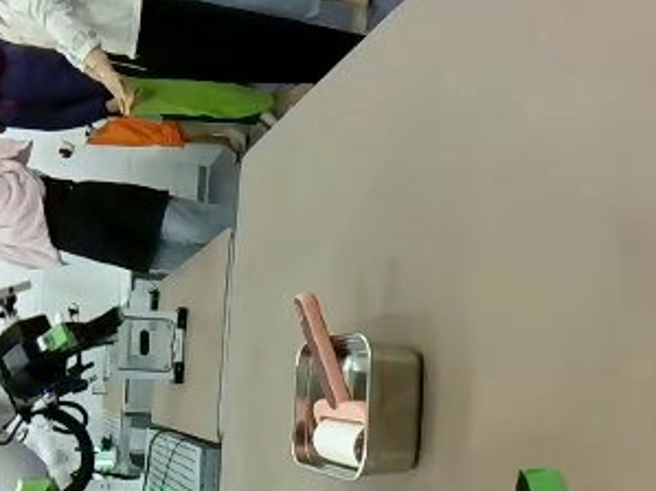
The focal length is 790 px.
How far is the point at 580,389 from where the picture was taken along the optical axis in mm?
483

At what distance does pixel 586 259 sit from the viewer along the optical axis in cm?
49.8

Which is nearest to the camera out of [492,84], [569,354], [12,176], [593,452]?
[593,452]

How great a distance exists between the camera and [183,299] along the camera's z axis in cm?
271.2

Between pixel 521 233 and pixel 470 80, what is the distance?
164mm

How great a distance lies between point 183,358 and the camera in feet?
8.593

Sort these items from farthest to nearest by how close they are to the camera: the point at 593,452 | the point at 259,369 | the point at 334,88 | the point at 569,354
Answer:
the point at 259,369
the point at 334,88
the point at 569,354
the point at 593,452

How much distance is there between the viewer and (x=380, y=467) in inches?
25.34

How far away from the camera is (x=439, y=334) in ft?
2.163

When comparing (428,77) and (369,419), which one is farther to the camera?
(428,77)

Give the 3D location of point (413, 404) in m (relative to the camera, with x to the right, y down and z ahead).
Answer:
(0.072, 0.133, 0.658)

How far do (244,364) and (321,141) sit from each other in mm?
385

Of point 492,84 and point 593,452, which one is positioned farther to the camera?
point 492,84

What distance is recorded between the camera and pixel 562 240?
52.4 centimetres

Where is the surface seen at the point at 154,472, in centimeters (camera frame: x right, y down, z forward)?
(-62.7, 82.0, 276.2)

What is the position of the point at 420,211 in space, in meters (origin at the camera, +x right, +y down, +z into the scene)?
(0.084, -0.031, 0.722)

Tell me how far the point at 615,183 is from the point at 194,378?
80.38 inches

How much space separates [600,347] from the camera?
0.473 metres

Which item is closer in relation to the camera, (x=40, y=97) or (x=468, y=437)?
(x=468, y=437)

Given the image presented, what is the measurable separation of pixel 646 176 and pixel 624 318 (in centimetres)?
8.7

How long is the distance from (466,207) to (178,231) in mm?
2944

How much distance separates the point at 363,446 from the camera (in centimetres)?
66.4

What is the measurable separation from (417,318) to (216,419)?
4.861ft
